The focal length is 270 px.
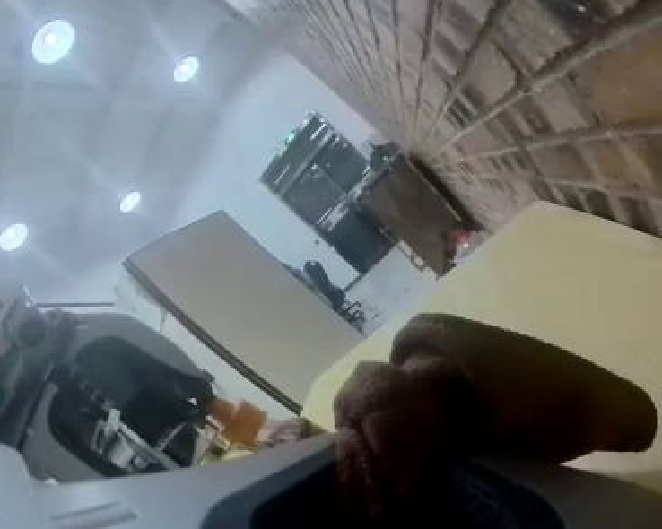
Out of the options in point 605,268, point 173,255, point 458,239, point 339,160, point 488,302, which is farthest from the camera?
point 339,160

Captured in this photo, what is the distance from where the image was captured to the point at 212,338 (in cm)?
156.3

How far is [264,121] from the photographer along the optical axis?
206.71 inches

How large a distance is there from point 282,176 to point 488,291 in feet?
19.111

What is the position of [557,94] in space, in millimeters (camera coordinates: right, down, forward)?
(189, -162, 172)

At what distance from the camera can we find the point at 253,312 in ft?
6.037

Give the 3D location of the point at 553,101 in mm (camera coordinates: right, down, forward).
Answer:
(196, -163, 185)

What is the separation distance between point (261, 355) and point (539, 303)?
167.0 centimetres

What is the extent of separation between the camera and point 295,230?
5797 millimetres

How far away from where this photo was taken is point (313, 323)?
208.5 cm

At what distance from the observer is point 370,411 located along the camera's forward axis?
0.258ft

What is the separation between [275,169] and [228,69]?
222.0 cm

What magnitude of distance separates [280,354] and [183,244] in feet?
3.272

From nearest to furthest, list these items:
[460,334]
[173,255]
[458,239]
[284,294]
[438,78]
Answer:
[460,334], [438,78], [458,239], [173,255], [284,294]

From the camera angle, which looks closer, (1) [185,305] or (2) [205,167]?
(1) [185,305]

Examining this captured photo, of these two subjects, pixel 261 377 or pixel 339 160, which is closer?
pixel 261 377

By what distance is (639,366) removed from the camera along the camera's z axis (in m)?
0.095

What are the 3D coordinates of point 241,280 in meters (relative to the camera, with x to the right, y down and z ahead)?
(-0.642, 0.107, 1.951)

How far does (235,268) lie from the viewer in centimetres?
199.4

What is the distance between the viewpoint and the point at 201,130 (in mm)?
5287

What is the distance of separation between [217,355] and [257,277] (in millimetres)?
667

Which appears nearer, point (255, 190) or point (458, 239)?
point (458, 239)

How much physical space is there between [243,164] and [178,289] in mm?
4607
